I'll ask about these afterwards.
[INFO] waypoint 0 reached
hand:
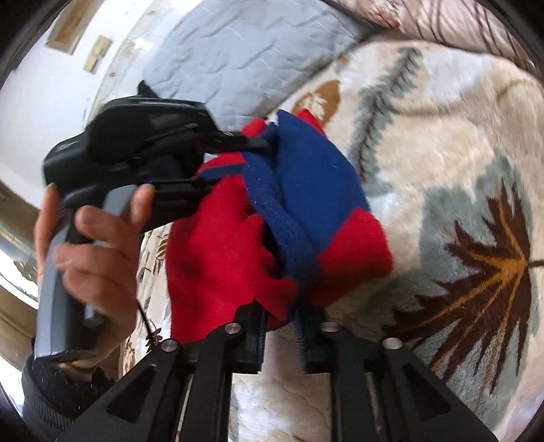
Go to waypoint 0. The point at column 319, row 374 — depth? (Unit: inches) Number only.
4.2
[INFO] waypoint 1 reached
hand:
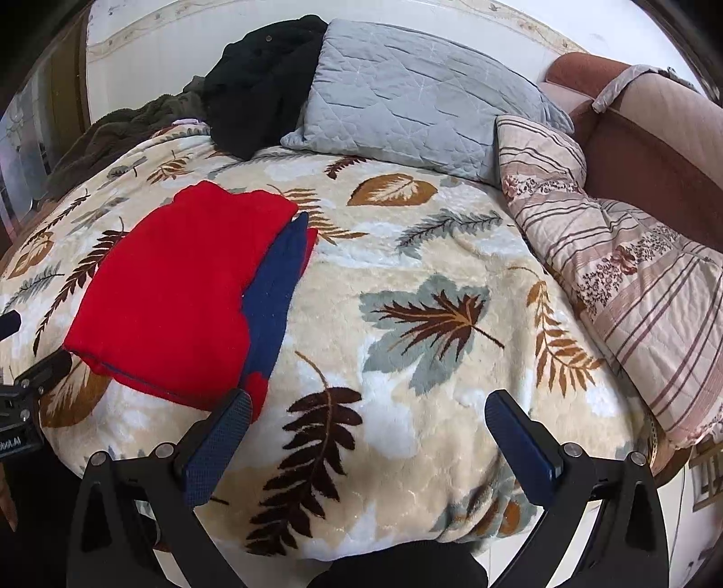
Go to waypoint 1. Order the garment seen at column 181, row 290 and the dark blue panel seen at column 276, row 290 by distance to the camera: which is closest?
garment
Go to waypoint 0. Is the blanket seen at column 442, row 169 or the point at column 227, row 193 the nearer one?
blanket seen at column 442, row 169
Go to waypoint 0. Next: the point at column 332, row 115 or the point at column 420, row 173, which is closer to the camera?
point at column 420, row 173
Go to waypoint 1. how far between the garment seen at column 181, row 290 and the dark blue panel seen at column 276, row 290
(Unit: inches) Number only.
3.3
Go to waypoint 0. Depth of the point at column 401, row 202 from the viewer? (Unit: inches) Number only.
4.5
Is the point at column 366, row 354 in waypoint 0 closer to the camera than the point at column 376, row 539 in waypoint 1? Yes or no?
Yes
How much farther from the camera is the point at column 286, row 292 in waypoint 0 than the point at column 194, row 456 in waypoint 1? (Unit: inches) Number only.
1.1
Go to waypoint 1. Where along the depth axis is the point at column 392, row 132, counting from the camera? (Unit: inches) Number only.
18.2
